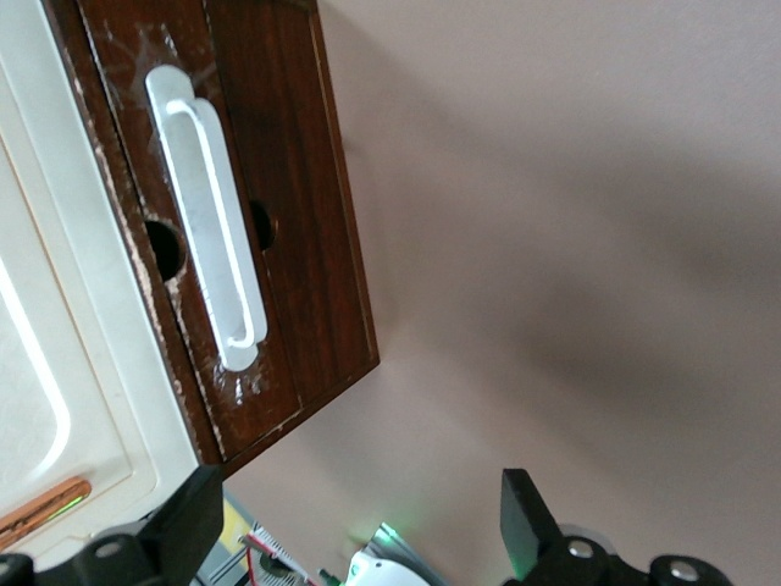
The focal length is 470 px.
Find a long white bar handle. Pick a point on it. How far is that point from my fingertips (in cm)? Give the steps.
Where the fingertips would meet: pixel (358, 451), depth: about 16.3 cm
Long white bar handle: pixel (186, 119), depth: about 30.7 cm
Ahead = object depth - fingertip depth = 30.7 - 16.3 = 14.4 cm
Right of the fingertips: about -12.3 cm
Down from the fingertips: about -17.0 cm
Total distance = sqrt(ahead^2 + right^2 + down^2) = sqrt(14.4^2 + (-12.3)^2 + (-17.0)^2) = 25.4 cm
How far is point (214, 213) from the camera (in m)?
0.33
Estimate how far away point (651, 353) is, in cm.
34.7
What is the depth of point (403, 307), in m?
0.47
